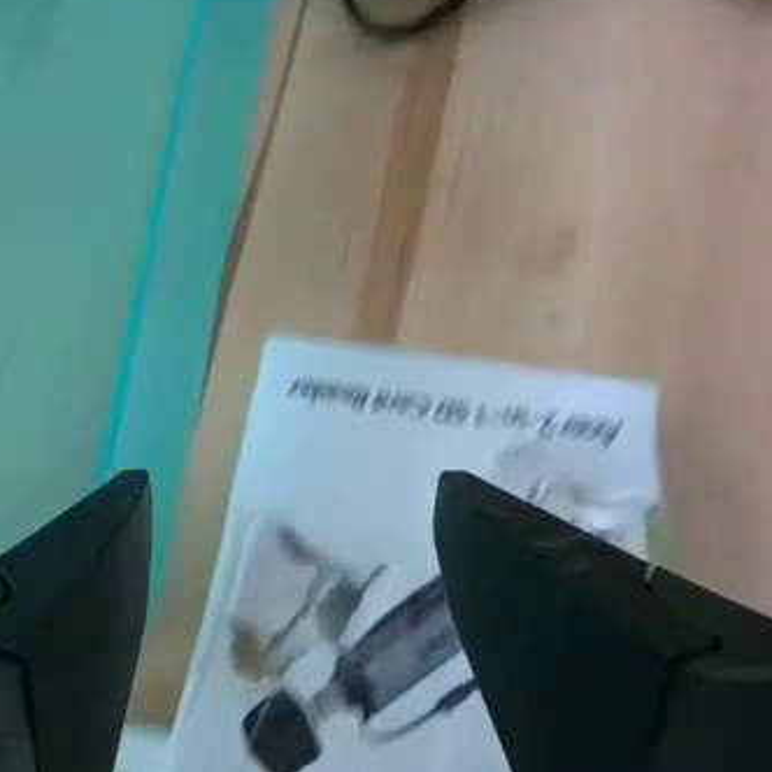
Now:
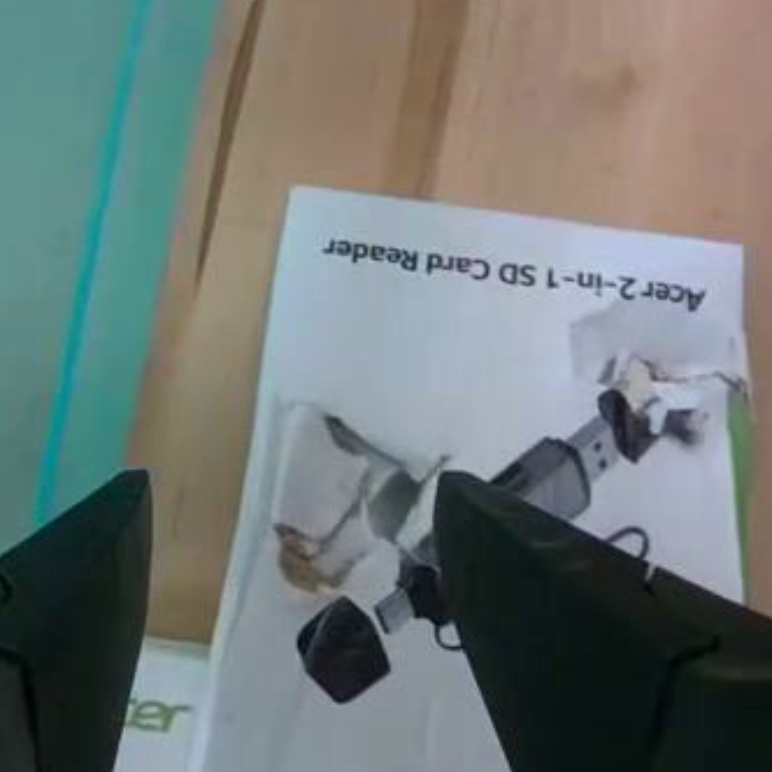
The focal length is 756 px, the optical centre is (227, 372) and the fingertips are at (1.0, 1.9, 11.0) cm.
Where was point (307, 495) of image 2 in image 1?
[262, 596]
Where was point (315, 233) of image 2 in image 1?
[283, 373]
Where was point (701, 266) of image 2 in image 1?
[618, 402]
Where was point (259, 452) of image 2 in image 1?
[224, 558]
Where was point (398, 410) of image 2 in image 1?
[345, 527]
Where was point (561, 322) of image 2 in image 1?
[489, 449]
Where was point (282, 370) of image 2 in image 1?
[248, 489]
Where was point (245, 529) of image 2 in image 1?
[207, 627]
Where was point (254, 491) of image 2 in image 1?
[217, 594]
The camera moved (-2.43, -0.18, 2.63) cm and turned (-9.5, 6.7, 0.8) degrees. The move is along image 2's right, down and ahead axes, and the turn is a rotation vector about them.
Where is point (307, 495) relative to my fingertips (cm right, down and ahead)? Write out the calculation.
Match in image 1: (262, 596)
Lens distortion: small
With the camera's turn undone = (262, 596) rotated by (9.5, -6.7, -0.8) degrees = (176, 465)
Disparity in x = 176 - 307 = -131 px
Pixels from centre = 176 - 227 = -51 px
Depth = (focal length * move right - pixels from centre * move ahead) / disparity = (756 * (-2.43) - (-51) * 2.63) / (-131) = (-1837.08 - (-134.13)) / (-131) = -1702.95 / (-131) = 13.0 cm
Right of the camera = (x - centre x) * depth / focal length = (307 - 227) * 13.0 / 756 = 1.4 cm
Down from the camera = (y - centre y) * depth / focal length = (495 - 372) * 13.0 / 756 = 2.1 cm
From the fingertips = (right, down, depth) - fingertips = (1.4, 2.1, 13.0) - (1.0, 1.9, 11.0) = (0.4, 0.2, 2.0) cm
Would the fingertips close on that exact spot? no
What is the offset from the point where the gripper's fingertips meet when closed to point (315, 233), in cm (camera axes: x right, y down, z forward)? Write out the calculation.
Match in image 1: (283, 373)
Lens distortion: small
With the camera's turn undone = (283, 373) rotated by (9.5, -6.7, -0.8) degrees = (194, 246)
Disparity in x = 194 - 315 = -121 px
Pixels from centre = 194 - 227 = -33 px
Depth = (focal length * move right - pixels from centre * move ahead) / disparity = (756 * (-2.43) - (-33) * 2.63) / (-121) = (-1837.08 - (-86.79)) / (-121) = -1750.29 / (-121) = 14.5 cm
Right of the camera = (x - centre x) * depth / focal length = (315 - 227) * 14.5 / 756 = 1.7 cm
Down from the camera = (y - centre y) * depth / focal length = (233 - 372) * 14.5 / 756 = -2.7 cm
From the fingertips = (right, down, depth) - fingertips = (1.7, -2.7, 14.5) - (1.0, 1.9, 11.0) = (0.7, -4.6, 3.5) cm
Would the fingertips close on that exact spot? no
